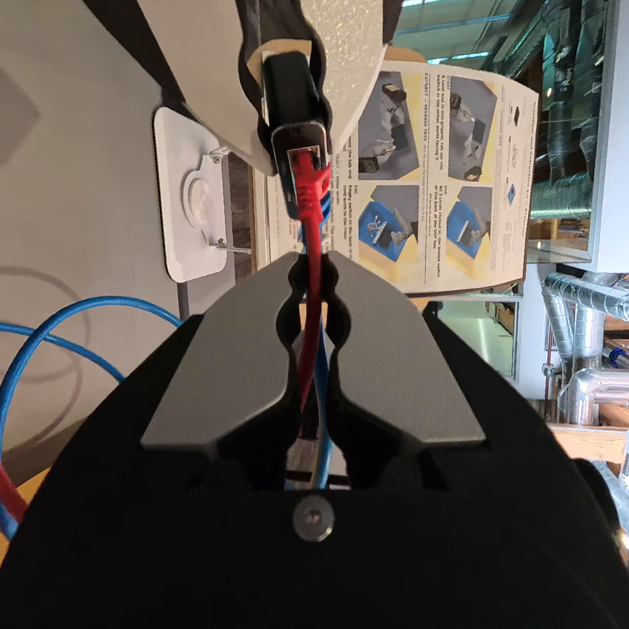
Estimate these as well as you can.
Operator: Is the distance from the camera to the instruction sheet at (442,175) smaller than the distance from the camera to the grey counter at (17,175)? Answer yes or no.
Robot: no
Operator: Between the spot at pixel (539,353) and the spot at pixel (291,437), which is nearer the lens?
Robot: the spot at pixel (291,437)
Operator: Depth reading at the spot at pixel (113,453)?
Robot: 6.6 centimetres
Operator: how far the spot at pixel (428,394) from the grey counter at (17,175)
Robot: 34.3 centimetres
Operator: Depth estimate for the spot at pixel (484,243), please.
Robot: 47.2 centimetres
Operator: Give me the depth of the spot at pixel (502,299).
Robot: 377.6 centimetres
